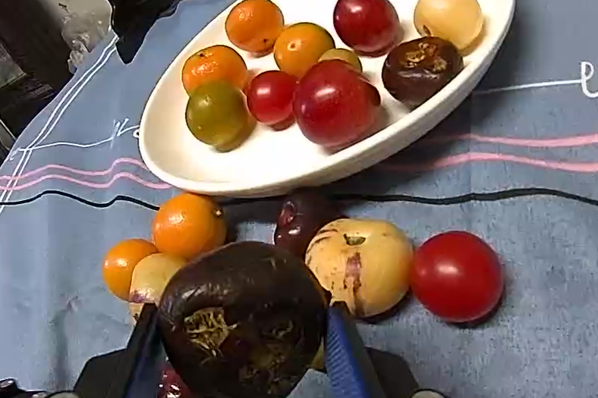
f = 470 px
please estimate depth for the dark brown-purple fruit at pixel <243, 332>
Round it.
11 cm.
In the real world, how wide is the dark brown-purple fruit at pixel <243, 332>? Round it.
4 cm.
